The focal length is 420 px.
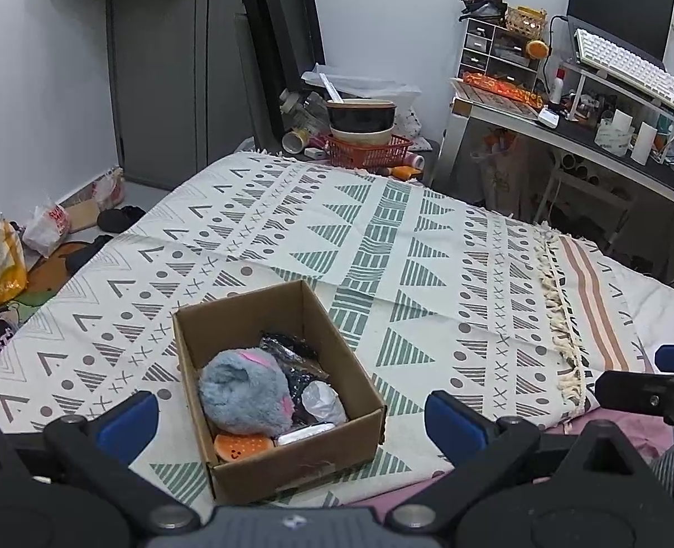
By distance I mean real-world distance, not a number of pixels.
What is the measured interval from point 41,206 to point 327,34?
3.910 feet

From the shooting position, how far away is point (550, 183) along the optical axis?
106.3cm

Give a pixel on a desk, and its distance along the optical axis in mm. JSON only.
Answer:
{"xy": [631, 153], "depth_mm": 799}

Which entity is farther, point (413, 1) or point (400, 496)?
point (413, 1)

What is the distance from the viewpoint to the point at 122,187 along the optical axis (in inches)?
61.42

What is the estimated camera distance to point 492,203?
1.161 meters

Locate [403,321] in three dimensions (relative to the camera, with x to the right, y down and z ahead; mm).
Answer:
(91, 63, 561)

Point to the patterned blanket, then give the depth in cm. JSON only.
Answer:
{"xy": [408, 236], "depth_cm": 73.3}

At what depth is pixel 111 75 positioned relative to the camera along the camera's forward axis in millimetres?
1453

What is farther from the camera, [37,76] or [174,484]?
[37,76]

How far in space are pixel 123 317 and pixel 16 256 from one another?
35.95 inches

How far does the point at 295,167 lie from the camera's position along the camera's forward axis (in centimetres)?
90.2

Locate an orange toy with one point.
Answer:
(242,447)

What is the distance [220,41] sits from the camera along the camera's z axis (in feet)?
4.193

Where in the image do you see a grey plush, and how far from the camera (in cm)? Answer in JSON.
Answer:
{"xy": [242, 391], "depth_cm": 36.2}

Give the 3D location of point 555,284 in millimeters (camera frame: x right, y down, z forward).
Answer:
(400, 15, 682)

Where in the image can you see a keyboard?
(631, 69)

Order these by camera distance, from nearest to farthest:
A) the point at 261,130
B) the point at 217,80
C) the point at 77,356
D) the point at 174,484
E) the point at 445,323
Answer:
the point at 174,484, the point at 77,356, the point at 445,323, the point at 261,130, the point at 217,80

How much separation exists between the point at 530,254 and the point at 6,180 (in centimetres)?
159.4

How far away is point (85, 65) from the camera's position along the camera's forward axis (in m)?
1.292

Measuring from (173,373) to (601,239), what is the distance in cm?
126.7

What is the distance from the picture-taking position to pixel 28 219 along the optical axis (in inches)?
48.63

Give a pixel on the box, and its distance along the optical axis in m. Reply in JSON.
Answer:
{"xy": [341, 359], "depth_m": 0.405}
